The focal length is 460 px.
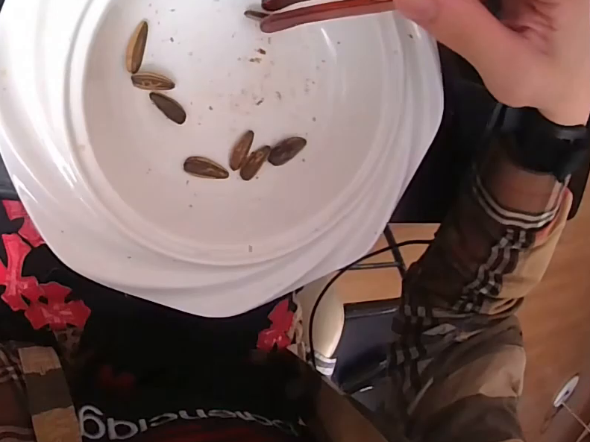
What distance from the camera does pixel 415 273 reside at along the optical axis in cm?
37.9

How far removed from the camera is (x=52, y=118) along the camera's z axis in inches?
6.18

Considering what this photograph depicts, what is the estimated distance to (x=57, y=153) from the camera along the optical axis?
0.164 m

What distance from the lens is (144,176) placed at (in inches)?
8.35

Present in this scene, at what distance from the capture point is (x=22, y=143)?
15.6 centimetres

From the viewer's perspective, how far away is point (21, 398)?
0.791 feet

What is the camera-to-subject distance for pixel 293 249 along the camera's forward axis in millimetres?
233

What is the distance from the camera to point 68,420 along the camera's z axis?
0.229 m

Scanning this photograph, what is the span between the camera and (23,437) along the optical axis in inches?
8.35
